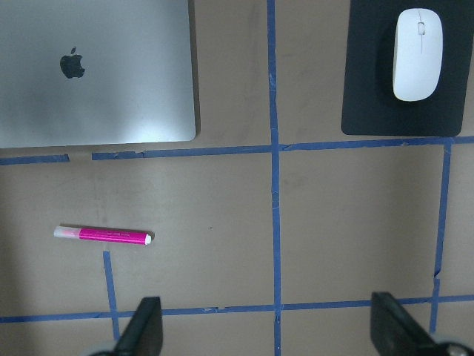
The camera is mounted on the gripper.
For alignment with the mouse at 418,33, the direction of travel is right.
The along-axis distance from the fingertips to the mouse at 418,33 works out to 11.3 in.
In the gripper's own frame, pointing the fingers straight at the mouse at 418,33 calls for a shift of 8.2 in to the right and 8.1 in up.
